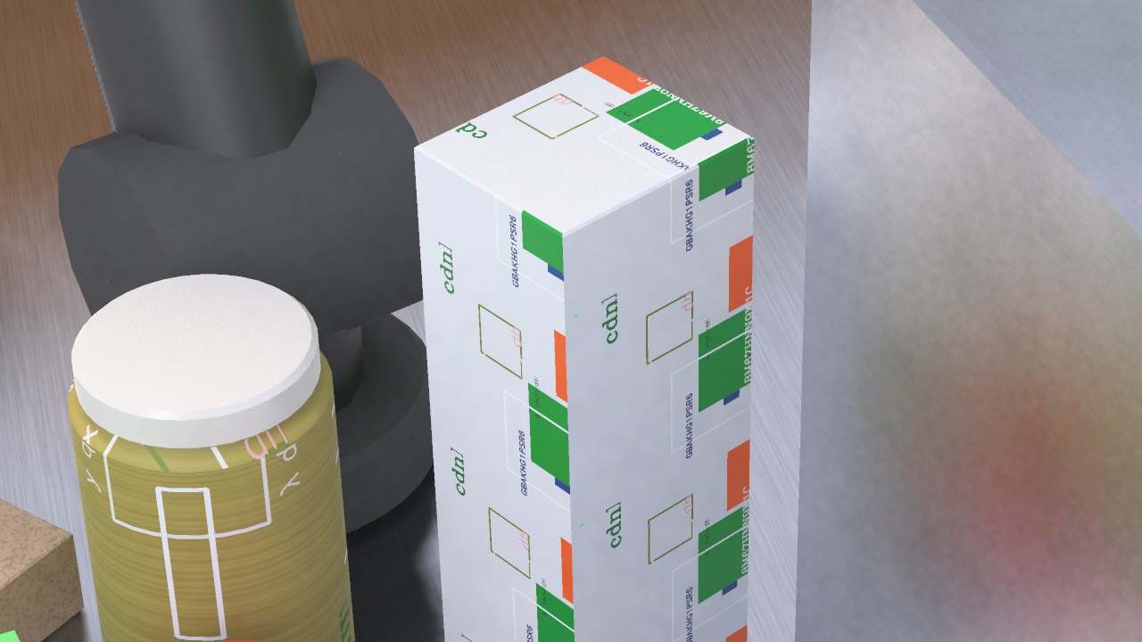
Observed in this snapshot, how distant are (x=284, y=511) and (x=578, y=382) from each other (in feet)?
0.431

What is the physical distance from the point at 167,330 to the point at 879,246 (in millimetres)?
296

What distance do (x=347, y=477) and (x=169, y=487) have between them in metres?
0.141

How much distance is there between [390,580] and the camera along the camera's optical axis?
108.4cm

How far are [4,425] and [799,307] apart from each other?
1.042 feet

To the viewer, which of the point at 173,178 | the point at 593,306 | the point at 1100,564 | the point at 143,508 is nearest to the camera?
the point at 1100,564

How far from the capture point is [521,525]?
94.1cm

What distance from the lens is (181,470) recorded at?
94.9cm

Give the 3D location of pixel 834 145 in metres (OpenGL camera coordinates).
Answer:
(0.068, 0.045, -0.782)

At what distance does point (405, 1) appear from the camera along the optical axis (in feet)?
4.679

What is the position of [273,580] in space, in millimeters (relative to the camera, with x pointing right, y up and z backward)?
(-97, -84, -983)

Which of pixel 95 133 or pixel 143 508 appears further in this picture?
pixel 95 133

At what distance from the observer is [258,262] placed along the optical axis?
1038 millimetres

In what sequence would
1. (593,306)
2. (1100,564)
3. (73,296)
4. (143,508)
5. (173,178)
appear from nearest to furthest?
(1100,564) → (593,306) → (143,508) → (173,178) → (73,296)

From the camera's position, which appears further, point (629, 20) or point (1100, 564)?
point (629, 20)

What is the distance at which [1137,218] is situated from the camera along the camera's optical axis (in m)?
0.637

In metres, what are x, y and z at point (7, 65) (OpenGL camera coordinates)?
(-0.258, 0.117, -1.386)

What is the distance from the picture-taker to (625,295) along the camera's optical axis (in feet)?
2.915

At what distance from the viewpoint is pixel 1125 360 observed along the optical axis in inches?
25.65

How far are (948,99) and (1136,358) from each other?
0.091 m

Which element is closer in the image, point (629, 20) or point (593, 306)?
point (593, 306)

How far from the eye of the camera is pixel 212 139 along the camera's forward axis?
3.418 feet
